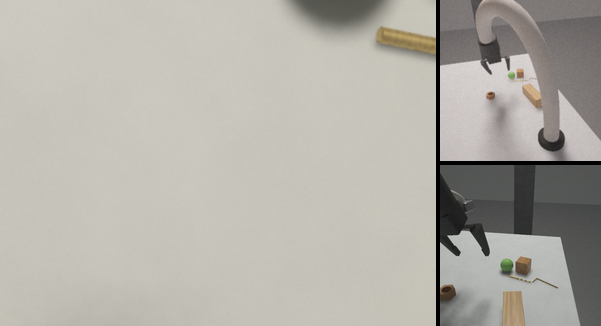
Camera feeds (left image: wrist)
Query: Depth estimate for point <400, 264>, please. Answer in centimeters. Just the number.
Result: 22.5
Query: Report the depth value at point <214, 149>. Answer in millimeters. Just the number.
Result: 212
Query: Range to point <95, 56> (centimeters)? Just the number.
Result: 20.4
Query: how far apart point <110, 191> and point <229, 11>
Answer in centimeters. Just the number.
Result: 6.9
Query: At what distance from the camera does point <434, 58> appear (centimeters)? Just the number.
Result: 22.7
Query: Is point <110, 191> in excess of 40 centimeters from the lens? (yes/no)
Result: No.
